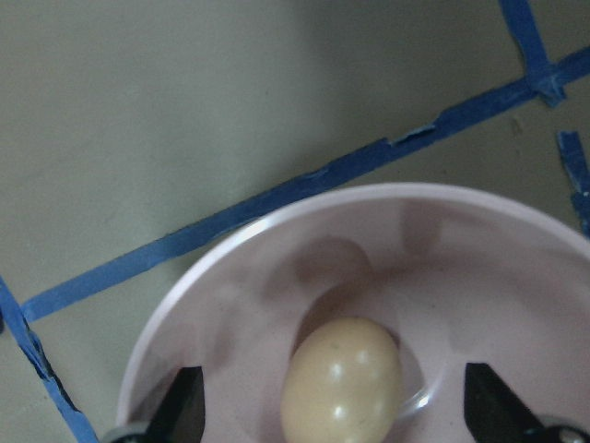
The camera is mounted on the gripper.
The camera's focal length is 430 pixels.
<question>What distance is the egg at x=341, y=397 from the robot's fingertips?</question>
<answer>0.016 meters.</answer>
